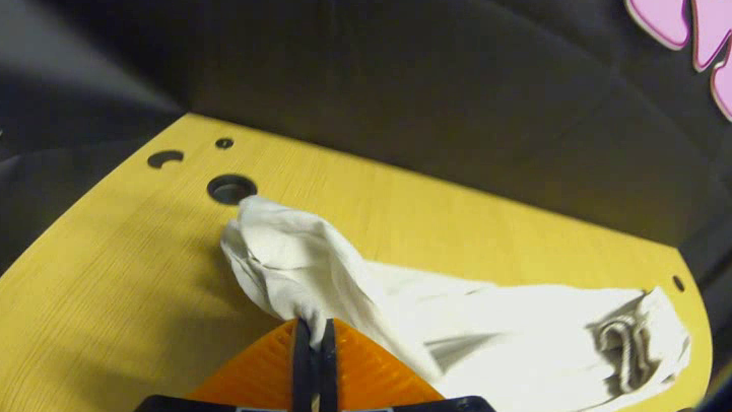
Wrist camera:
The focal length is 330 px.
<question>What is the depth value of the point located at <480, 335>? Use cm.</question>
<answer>The point located at <480, 335> sits 24.6 centimeters from the camera.</answer>
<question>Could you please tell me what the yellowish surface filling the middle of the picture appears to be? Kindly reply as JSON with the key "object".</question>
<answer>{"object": "wooden tabletop"}</answer>
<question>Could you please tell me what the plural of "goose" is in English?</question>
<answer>Geese</answer>
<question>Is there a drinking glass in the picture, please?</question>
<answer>No, there isn't.</answer>
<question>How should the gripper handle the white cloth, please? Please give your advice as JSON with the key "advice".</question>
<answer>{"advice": "Pinch a raised fold or an edge firmly, then lift slowly so the fabric doesn't slip or bunch up."}</answer>
